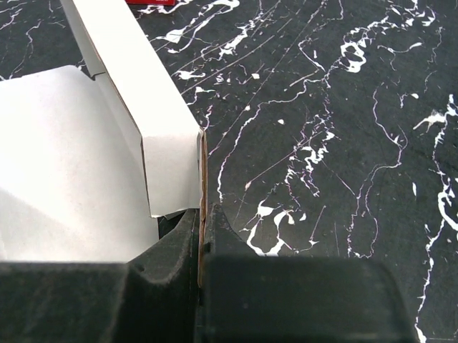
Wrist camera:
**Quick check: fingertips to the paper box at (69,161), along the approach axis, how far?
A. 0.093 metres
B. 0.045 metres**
B. 0.045 metres

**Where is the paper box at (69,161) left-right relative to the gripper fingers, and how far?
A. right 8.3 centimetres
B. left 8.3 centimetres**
B. left 8.3 centimetres

